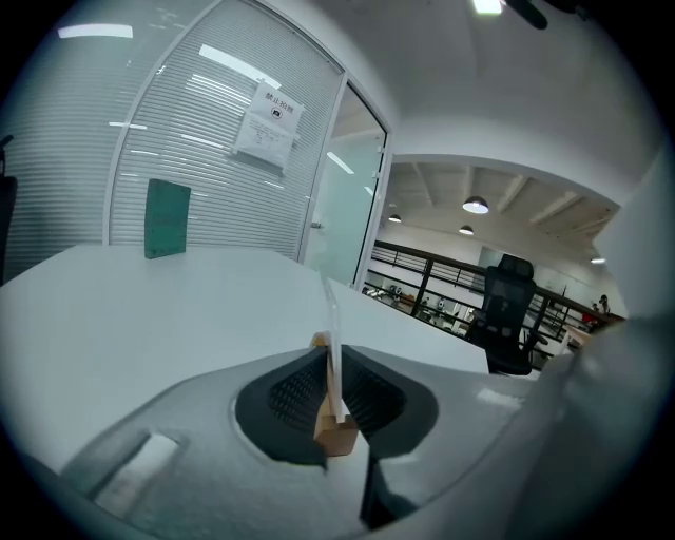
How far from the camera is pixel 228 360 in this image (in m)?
0.157

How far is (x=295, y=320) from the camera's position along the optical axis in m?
0.284

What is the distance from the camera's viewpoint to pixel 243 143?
2.081 ft

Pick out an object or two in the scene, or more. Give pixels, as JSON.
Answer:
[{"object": "wooden holder", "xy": [335, 431]}, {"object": "card", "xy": [335, 364]}]

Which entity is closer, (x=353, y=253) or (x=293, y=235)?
(x=293, y=235)

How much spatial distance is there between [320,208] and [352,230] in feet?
1.946

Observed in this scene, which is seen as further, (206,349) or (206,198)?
(206,198)

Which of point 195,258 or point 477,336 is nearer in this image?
point 195,258

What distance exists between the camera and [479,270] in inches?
50.60

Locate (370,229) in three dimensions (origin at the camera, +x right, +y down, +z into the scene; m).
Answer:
(0.433, -0.459, 1.852)

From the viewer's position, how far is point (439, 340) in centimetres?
31.0

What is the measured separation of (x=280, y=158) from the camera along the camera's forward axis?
815mm

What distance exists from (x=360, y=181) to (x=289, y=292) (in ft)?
6.047

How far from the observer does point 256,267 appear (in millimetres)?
538

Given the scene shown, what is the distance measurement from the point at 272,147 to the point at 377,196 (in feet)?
4.396

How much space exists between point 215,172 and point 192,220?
0.262m

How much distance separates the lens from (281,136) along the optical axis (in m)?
0.757

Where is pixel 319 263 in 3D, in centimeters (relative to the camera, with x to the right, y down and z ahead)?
(-22.4, -6.3, 226.5)
